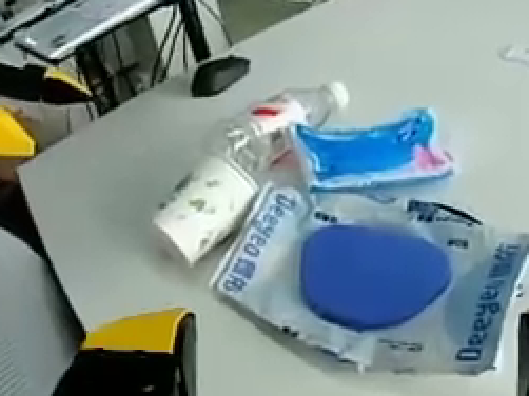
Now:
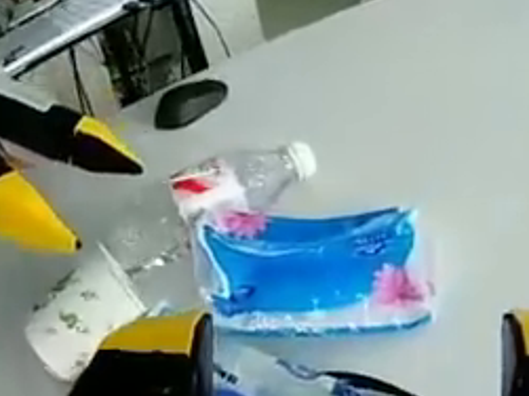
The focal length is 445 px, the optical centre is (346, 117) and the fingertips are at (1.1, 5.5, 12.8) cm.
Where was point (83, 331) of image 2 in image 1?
[210, 212]
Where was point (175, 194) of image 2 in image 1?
[256, 118]
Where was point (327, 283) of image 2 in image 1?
[383, 156]
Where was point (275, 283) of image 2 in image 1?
[347, 160]
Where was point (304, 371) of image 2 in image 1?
[385, 198]
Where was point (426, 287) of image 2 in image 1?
[445, 156]
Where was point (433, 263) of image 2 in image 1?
[447, 144]
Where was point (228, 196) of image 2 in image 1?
[294, 118]
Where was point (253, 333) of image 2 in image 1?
[341, 189]
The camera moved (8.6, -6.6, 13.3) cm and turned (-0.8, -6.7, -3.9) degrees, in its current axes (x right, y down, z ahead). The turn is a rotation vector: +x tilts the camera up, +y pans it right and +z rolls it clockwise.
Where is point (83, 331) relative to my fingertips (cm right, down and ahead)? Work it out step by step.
In image 1: (210, 212)
Lens distortion: too large to triangulate
Estimated depth: about 20.9 cm
Right of the camera: about -15.8 cm
Down from the camera: about 12.8 cm
Offset = (right, down, depth) - fingertips = (-15.8, 12.8, 20.9) - (1.1, 5.5, 12.8) = (-16.9, 7.3, 8.1) cm
Would closing now pinch that exact spot? no
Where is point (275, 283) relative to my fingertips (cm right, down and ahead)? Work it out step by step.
In image 1: (347, 160)
Lens distortion: too large to triangulate
Estimated depth: about 24.4 cm
Right of the camera: about -4.2 cm
Down from the camera: about 9.7 cm
Offset = (right, down, depth) - fingertips = (-4.2, 9.7, 24.4) - (1.1, 5.5, 12.8) = (-5.3, 4.2, 11.6) cm
Would closing now pinch that exact spot? no
